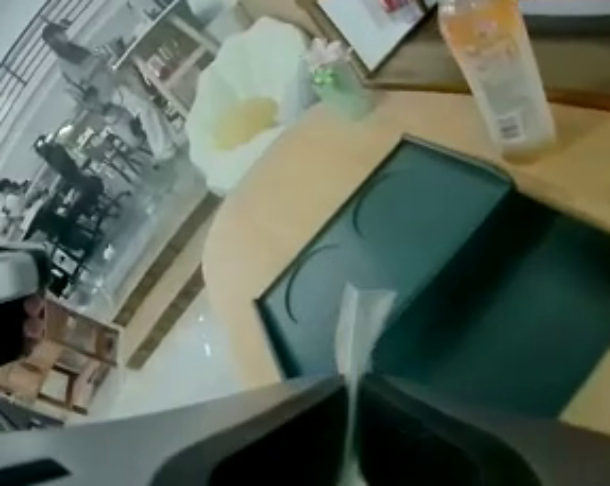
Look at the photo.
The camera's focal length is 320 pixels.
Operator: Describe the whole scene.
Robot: A gripper reaches over a light wooden table with a dark green open box or tray, holding a thin whitish strip. A bottle with an orange upper part and a small green container stand near the far edge. Beyond the table are a large pale flower-shaped object, wooden steps and a room with dark chairs.
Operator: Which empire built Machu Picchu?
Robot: The Inca Empire built Machu Picchu in the 15th century.
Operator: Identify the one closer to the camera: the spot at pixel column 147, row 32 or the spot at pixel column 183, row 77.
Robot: the spot at pixel column 147, row 32
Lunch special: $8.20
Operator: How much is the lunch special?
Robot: $8.20
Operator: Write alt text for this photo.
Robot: A gripper holds a pale strip over a dark green box on a round-edged wooden table.
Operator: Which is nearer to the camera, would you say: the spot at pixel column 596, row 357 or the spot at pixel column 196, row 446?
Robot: the spot at pixel column 196, row 446
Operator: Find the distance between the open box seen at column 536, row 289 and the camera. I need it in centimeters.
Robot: 20.9 cm
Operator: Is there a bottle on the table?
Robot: Yes, there is.
